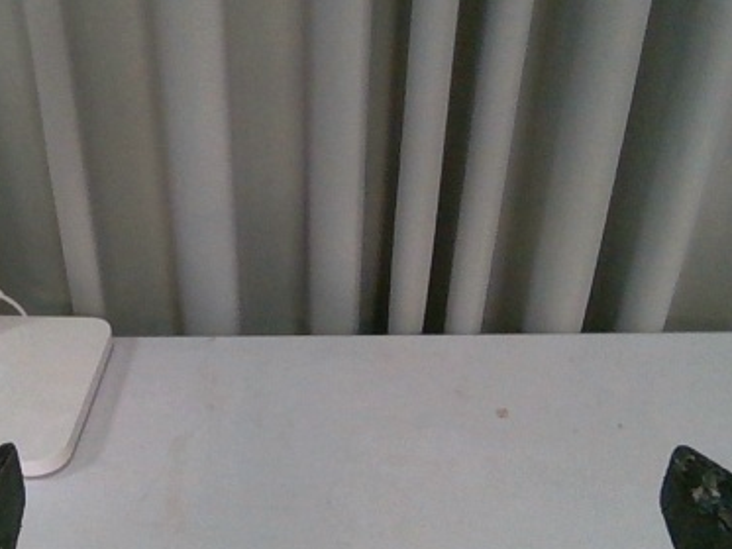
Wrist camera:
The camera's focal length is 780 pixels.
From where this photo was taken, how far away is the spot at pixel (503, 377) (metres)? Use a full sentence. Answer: Measured from the camera, the spot at pixel (503, 377) is 0.562 m away.
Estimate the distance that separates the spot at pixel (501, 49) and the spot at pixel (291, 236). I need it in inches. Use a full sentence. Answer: Going straight from the spot at pixel (501, 49) to the spot at pixel (291, 236) covers 8.3 in.
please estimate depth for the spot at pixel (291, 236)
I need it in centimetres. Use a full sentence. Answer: The depth of the spot at pixel (291, 236) is 62.3 cm.
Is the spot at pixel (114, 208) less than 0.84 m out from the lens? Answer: Yes
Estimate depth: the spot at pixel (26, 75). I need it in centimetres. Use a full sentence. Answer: The estimated depth of the spot at pixel (26, 75) from the camera is 54.3 cm.
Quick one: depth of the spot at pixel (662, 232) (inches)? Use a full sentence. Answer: Relative to the camera, the spot at pixel (662, 232) sits at a depth of 23.8 in.
